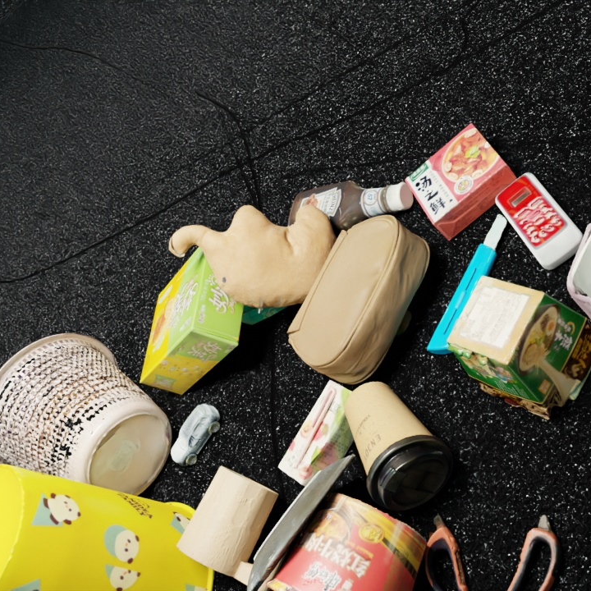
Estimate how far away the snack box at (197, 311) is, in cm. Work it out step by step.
Endpoints: (200, 249), (170, 391)
Real size ≈ 20.8 cm
Size in pixels = √((200 − 170)² + (391 − 249)²) = 145 px
Focal length ≈ 750 px
Depth = focal length × real size ÷ size in pixels = 750 × 20.8 ÷ 145 = 107.6 cm
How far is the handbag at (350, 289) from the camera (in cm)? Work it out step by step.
Endpoints: (399, 221), (318, 372)
Real size ≈ 21.0 cm
Size in pixels = √((399 − 318)² + (372 − 221)²) = 171 px
Depth = focal length × real size ÷ size in pixels = 750 × 21.0 ÷ 171 = 92.1 cm
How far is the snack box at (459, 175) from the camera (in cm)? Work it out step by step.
Endpoints: (424, 212), (496, 151)
Real size ≈ 12.0 cm
Size in pixels = √((496 − 424)² + (212 − 151)²) = 94 px
Depth = focal length × real size ÷ size in pixels = 750 × 12.0 ÷ 94 = 95.7 cm
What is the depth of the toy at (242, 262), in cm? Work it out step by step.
Endpoints: (168, 242), (335, 241)
Real size ≈ 22.0 cm
Size in pixels = √((335 − 168)² + (242 − 241)²) = 167 px
Depth = focal length × real size ÷ size in pixels = 750 × 22.0 ÷ 167 = 98.8 cm
